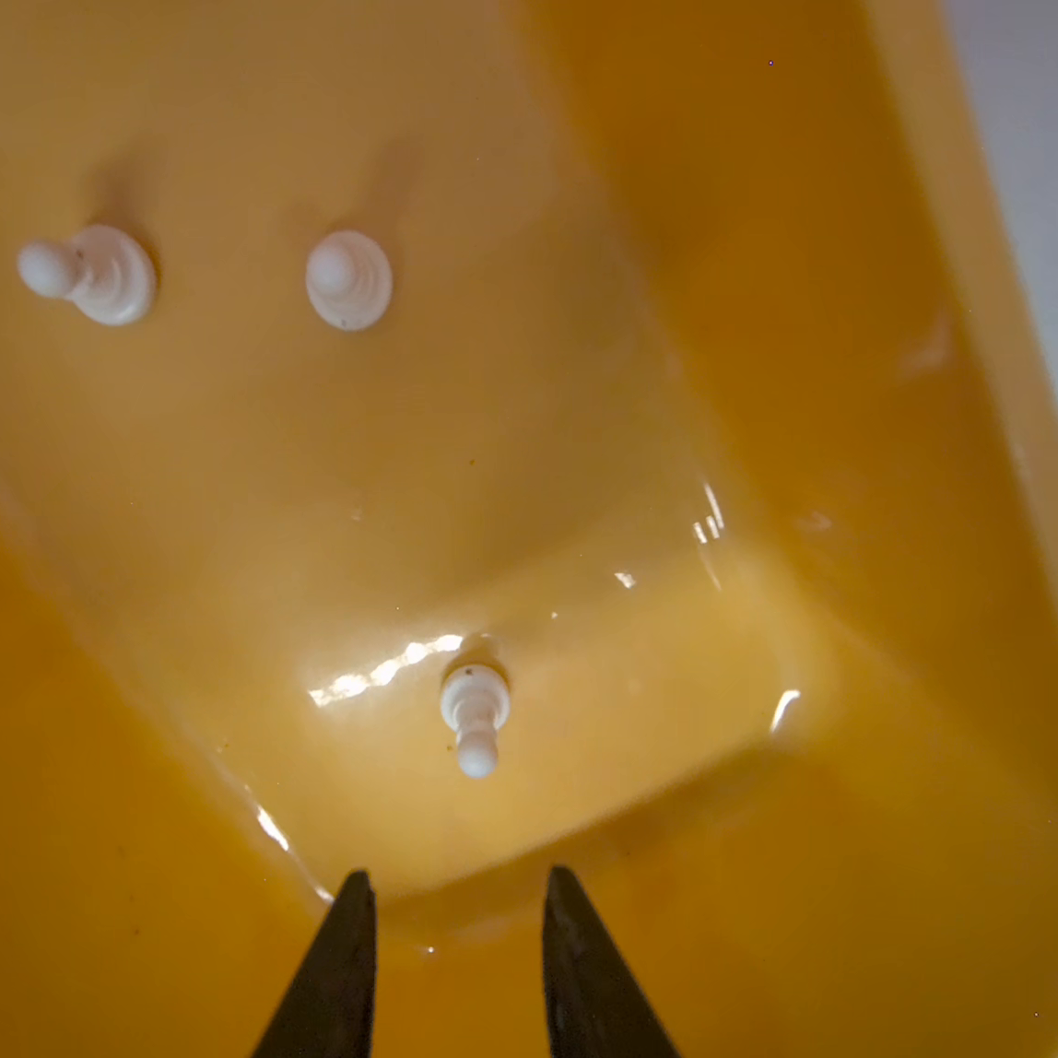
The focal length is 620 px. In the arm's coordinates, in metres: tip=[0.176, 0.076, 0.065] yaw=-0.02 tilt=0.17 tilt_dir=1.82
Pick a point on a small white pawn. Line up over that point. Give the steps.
Small white pawn: pixel (93, 270)
Spot straight below the gripper: (453, 764)
Gap right in the image ~ -0.063 m
Gap up in the image ~ 0.088 m
Image right, in the arm's axes = (cos(yaw), sin(yaw)) = (cos(-0.02), sin(-0.02)) = (1.000, -0.020)
Image up, in the arm's axes = (-sin(yaw), cos(yaw)) = (0.020, 1.000)
Move = gap right * image right + gap up * image up = -0.063 * (1.000, -0.020) + 0.088 * (0.020, 1.000) = (-0.061, 0.089) m
Goal = tip + move = (0.176, 0.076) + (-0.061, 0.089) = (0.115, 0.165) m
Distance to move = sqrt((-0.061)**2 + 0.089**2) = 0.108 m
Lined up to begin with (within 0.02 m)? 0.108 >= 0.02, so no
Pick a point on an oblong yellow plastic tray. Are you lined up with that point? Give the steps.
Oblong yellow plastic tray: pixel (44, 593)
Spot straight below the gripper: (453, 764)
Gap right in the image ~ -0.089 m
Gap up in the image ~ 0.028 m
Image right, in the arm's axes = (cos(yaw), sin(yaw)) = (cos(-0.02), sin(-0.02)) = (1.000, -0.020)
Image up, in the arm's axes = (-sin(yaw), cos(yaw)) = (0.020, 1.000)
Move = gap right * image right + gap up * image up = -0.089 * (1.000, -0.020) + 0.028 * (0.020, 1.000) = (-0.088, 0.030) m
Goal = tip + move = (0.176, 0.076) + (-0.088, 0.030) = (0.088, 0.106) m
Distance to move = sqrt((-0.088)**2 + 0.030**2) = 0.093 m
Lined up (within 0.02 m)? 0.093 >= 0.02, so no
